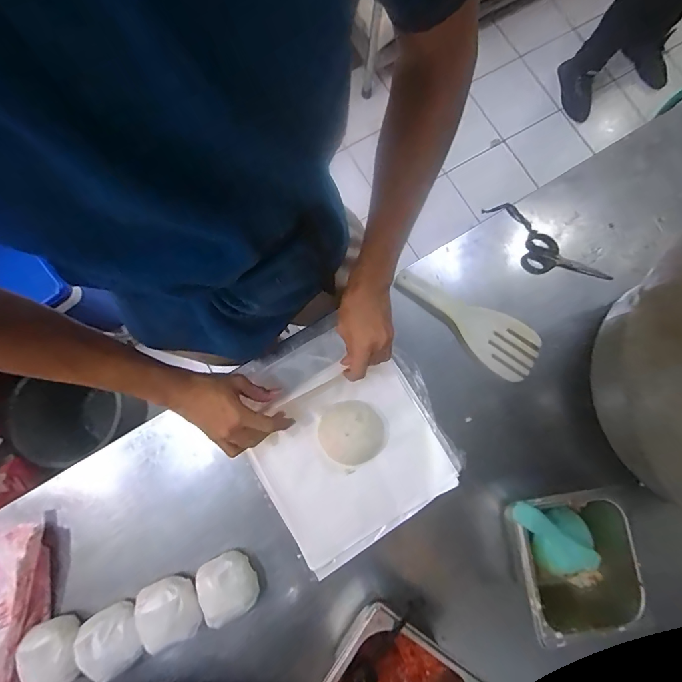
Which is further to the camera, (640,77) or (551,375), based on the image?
(640,77)

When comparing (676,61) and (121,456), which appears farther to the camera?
(676,61)

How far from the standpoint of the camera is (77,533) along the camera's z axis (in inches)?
22.08

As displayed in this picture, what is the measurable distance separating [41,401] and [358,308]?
1.265 metres

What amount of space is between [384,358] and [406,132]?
0.921 feet

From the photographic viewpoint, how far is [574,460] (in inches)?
25.81

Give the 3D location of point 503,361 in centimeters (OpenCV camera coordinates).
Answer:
(26.5, 3.3, 63.7)

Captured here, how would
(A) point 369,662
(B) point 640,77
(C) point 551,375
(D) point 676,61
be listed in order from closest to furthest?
(A) point 369,662
(C) point 551,375
(B) point 640,77
(D) point 676,61

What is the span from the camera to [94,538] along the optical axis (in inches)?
22.27

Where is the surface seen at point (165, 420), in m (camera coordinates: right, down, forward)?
(-0.299, 0.134, 0.660)

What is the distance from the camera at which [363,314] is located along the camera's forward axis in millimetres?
491

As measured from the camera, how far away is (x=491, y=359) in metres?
0.636

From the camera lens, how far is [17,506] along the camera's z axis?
1.823 ft

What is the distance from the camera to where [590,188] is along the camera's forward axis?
27.57 inches

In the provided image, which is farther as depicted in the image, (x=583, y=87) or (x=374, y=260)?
(x=583, y=87)

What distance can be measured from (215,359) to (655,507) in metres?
0.694

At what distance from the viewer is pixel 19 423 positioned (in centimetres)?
115.9

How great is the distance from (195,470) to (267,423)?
0.246 m

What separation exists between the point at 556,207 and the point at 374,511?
1.963 ft

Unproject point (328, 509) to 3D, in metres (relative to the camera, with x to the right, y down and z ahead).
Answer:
(-0.018, 0.247, 0.571)

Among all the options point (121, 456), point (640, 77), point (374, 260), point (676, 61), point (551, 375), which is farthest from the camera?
point (676, 61)

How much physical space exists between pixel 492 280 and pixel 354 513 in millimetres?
452

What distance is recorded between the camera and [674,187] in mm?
703
